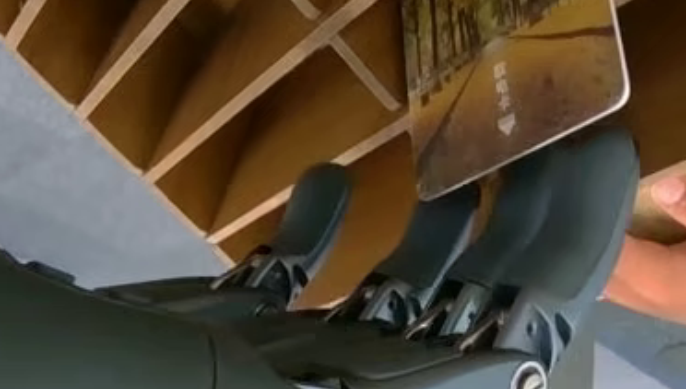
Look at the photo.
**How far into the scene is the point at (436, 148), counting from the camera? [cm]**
14.9 centimetres

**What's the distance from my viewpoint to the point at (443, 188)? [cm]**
14.4 centimetres

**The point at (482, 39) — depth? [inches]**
5.7 inches

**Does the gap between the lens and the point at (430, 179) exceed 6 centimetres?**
yes

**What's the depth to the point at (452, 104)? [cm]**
14.8 centimetres

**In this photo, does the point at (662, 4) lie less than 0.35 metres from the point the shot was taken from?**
yes

